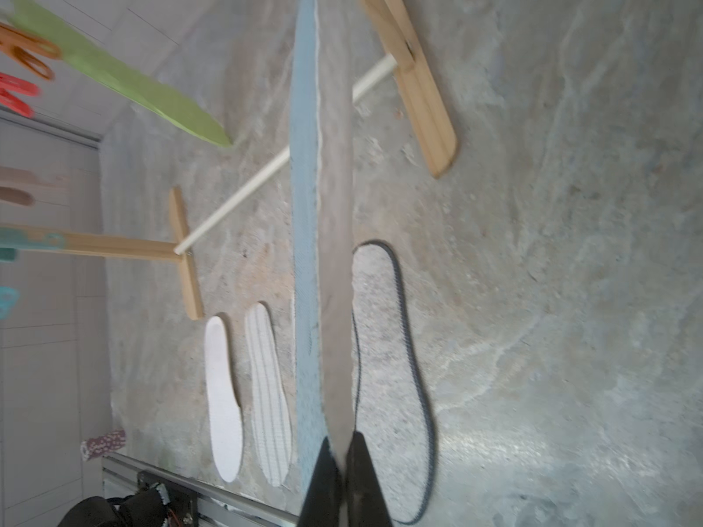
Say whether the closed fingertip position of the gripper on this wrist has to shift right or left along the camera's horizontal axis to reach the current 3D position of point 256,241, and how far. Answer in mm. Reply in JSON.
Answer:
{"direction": "left", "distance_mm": 131}

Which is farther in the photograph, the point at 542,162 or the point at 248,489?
the point at 248,489

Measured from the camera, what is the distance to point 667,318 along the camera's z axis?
0.659ft

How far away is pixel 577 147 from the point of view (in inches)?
9.12

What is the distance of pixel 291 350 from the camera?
1.200ft

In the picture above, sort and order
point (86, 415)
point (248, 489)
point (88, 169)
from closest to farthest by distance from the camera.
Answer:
point (248, 489) < point (86, 415) < point (88, 169)

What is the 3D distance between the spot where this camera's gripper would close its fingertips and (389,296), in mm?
213

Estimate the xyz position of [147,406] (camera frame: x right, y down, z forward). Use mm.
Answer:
(-409, 266, 557)

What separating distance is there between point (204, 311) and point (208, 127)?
0.858 feet

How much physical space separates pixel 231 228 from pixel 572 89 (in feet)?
1.341

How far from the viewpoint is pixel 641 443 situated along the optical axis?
0.201 meters

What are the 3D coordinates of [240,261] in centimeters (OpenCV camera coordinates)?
(-16.5, -0.2, 42.6)

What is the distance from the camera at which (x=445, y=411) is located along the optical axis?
10.45 inches

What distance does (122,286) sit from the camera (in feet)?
2.090

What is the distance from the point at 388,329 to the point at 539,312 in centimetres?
12.9

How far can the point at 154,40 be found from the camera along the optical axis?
21.97 inches

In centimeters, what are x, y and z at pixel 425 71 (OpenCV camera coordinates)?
(6.8, -16.6, 28.8)

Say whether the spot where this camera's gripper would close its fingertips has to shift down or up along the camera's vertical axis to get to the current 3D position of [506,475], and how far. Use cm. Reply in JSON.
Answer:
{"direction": "down", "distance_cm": 10.6}

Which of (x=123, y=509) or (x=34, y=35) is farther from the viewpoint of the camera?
(x=123, y=509)

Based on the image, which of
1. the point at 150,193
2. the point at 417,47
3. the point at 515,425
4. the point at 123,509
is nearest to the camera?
the point at 515,425

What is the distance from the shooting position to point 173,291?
0.521m

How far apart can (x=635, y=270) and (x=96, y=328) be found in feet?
3.225

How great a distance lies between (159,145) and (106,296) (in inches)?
14.95

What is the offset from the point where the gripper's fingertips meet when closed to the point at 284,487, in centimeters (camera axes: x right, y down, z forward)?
(-8.1, 21.1, 26.7)

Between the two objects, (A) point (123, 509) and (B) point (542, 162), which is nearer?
(B) point (542, 162)

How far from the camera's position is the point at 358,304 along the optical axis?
0.316m

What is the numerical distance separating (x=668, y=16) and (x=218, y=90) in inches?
19.75
